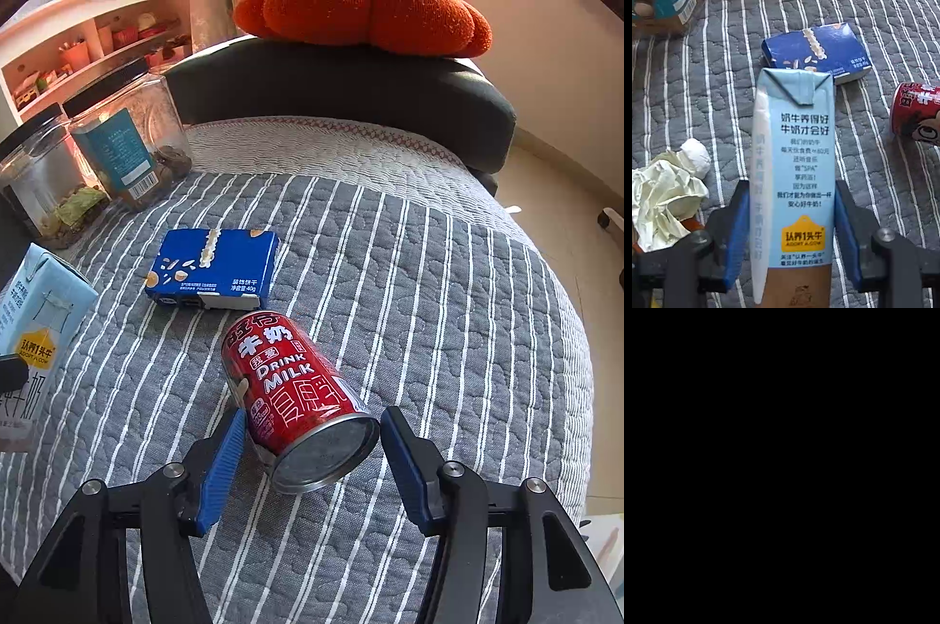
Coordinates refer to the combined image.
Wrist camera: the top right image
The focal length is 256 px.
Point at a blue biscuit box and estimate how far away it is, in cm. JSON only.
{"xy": [816, 59], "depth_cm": 22.7}
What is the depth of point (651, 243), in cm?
13.5
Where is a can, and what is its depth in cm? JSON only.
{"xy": [939, 110], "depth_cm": 18.6}
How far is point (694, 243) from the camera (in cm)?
7.3
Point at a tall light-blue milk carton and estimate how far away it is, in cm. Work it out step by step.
Position in the image: (794, 154)
Endpoints: (749, 194), (834, 194)
Size in pixels = 834 - 749 = 85 px
True size ~ 3.7 cm
Depth = focal length * true size / size in pixels = 256 * 3.7 / 85 = 11.1 cm
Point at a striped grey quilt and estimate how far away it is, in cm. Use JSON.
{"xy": [906, 29], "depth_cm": 28.3}
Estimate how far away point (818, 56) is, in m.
0.228
